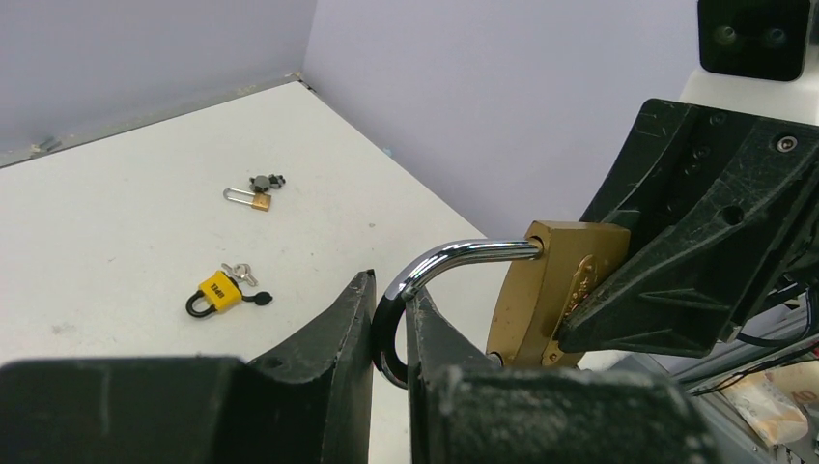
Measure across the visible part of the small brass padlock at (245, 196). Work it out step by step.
Physical span ~ 7.6 cm
Endpoints: (223, 191), (270, 203)
Apparent span = sqrt((270 - 223)**2 + (203 - 191)**2) = 49 px
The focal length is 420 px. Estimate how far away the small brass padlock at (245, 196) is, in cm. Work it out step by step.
Distance = focal length * physical span / apparent span = 420 * 7.6 / 49 = 65.1 cm
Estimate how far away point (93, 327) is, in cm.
48.9
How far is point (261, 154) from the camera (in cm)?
76.0
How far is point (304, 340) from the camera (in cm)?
8.8
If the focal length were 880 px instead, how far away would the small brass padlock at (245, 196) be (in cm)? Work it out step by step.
Distance = focal length * physical span / apparent span = 880 * 7.6 / 49 = 136.5 cm
